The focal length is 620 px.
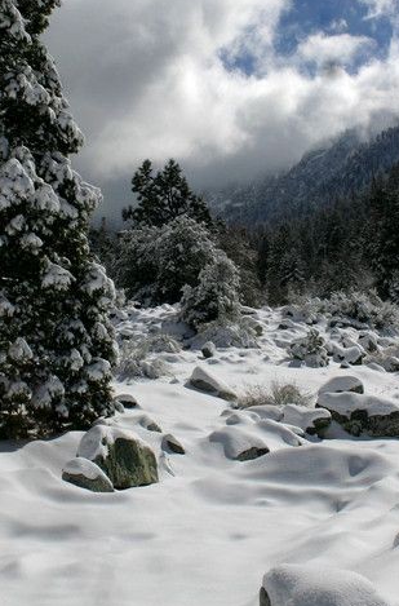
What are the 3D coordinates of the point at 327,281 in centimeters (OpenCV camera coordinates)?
(1070, -204, 5314)

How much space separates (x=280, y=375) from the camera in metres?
14.1

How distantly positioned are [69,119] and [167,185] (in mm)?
36615

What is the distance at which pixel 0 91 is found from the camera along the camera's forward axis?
8.75m

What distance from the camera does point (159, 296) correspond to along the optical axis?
79.4ft

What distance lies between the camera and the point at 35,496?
656cm

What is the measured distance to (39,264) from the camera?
8830mm

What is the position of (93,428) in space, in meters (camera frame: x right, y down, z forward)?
(-1.24, 1.40, 7.69)

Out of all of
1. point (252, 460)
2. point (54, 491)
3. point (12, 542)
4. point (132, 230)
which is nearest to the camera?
point (12, 542)

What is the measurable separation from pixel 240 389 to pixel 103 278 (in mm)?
4658

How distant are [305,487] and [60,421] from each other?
11.4 ft

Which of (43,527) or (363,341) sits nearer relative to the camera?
(43,527)

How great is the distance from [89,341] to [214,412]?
9.03ft

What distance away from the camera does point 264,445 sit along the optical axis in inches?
349

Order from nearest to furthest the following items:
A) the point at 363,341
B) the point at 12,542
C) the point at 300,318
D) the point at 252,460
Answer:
the point at 12,542
the point at 252,460
the point at 363,341
the point at 300,318

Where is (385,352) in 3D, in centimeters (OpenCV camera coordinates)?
(484, 118, 1694)

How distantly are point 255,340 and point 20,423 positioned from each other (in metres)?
9.53

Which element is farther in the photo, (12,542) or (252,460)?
(252,460)

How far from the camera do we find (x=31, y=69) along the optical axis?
8.92m

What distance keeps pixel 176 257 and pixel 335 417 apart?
45.3 feet

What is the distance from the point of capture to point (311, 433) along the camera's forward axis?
10.0 m

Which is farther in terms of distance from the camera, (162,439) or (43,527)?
(162,439)

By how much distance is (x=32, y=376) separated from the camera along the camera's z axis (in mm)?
8975
